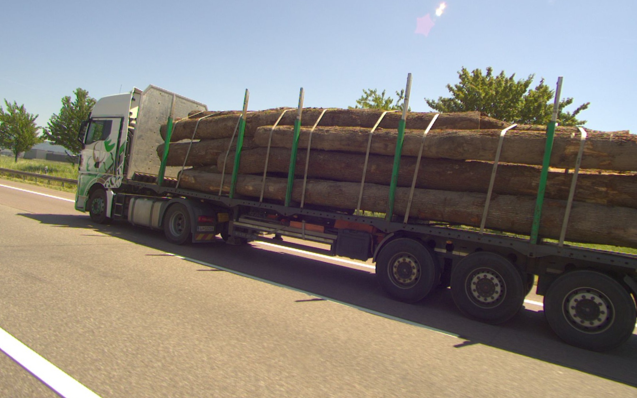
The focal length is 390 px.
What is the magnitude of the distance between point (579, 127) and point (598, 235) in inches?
81.6

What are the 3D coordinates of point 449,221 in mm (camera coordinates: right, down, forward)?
(2073, 339, 6086)

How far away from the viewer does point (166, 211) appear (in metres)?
9.83

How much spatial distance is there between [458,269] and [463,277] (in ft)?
0.50

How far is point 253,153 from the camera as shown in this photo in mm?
8627

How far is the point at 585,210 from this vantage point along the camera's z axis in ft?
17.1

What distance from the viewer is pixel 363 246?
6.91m

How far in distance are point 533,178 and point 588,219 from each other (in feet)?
3.24

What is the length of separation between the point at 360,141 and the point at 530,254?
3.34 m

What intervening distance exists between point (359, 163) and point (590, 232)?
3.75 metres

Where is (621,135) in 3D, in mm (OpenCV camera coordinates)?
(4066, -819, 5090)

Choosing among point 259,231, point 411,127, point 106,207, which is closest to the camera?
point 411,127

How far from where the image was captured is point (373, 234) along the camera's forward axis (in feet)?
23.4

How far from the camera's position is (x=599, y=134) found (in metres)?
5.11

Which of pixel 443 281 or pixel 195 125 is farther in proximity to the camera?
pixel 195 125

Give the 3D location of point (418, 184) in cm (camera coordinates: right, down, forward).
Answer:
(174, -25, 675)

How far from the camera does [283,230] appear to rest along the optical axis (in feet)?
26.0

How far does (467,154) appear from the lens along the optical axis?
6126 millimetres

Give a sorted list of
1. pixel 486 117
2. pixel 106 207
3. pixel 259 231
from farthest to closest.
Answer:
pixel 106 207, pixel 259 231, pixel 486 117

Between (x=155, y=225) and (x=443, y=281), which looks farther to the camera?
(x=155, y=225)

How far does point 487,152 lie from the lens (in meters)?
5.90

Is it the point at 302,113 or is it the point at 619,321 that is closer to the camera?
the point at 619,321

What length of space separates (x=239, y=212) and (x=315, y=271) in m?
2.44
